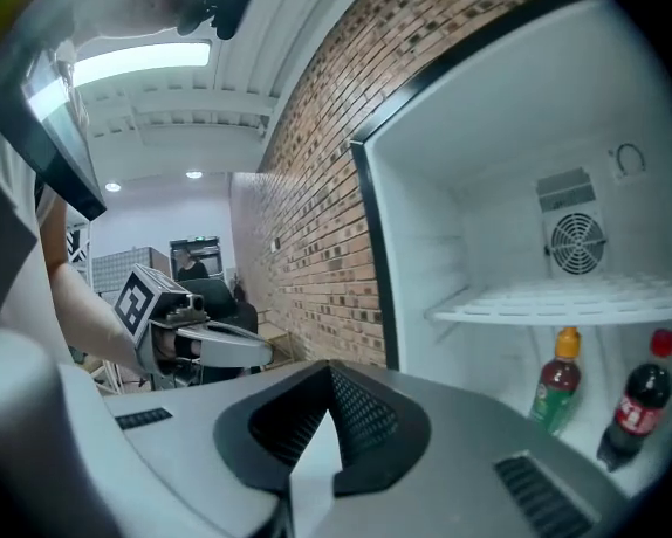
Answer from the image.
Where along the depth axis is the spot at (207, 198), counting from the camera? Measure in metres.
3.838m.
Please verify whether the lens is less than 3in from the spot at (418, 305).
No.
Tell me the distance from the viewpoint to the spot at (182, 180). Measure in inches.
135.5in.
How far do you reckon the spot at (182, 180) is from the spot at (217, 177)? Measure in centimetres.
97.2cm.
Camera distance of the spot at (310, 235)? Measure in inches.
39.3in.
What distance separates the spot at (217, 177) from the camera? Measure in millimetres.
3925mm.
